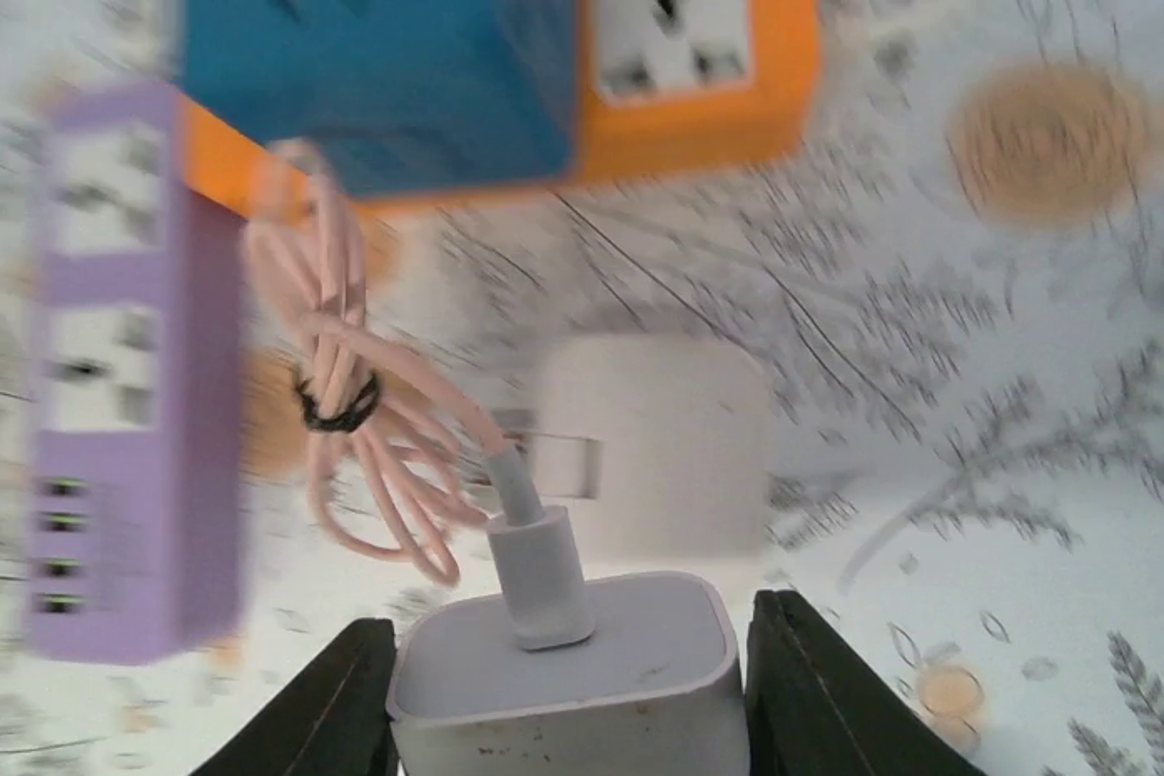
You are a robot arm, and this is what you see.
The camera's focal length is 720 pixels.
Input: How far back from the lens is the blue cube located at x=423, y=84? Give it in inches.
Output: about 4.6 inches
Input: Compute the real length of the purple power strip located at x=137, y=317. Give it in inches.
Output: about 6.1 inches
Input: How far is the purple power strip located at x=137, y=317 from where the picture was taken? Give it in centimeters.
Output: about 19.0 centimeters
